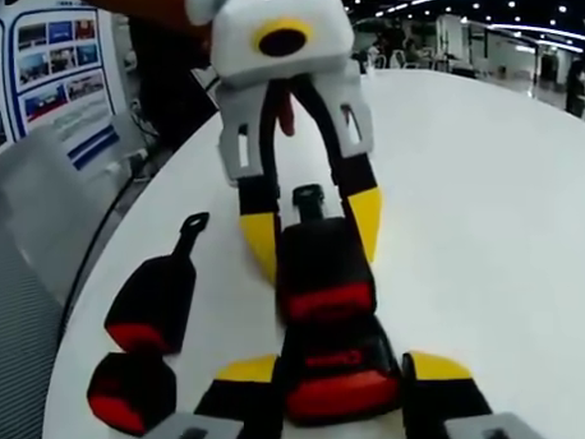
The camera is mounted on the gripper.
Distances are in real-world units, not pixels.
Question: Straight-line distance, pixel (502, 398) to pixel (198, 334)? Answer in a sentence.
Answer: That's roughly 17.5 cm.

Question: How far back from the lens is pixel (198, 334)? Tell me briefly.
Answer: Roughly 15.1 cm from the viewpoint.

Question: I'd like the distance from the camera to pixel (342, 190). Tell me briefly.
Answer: About 16.3 cm.

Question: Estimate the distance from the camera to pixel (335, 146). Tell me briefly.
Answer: 16.0 cm or so.

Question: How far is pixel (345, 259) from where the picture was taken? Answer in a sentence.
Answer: It's about 13.9 cm away.

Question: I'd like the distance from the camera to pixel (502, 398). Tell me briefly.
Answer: Around 7.7 cm.

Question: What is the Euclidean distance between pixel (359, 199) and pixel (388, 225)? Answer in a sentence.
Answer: I'd say 5.4 cm.

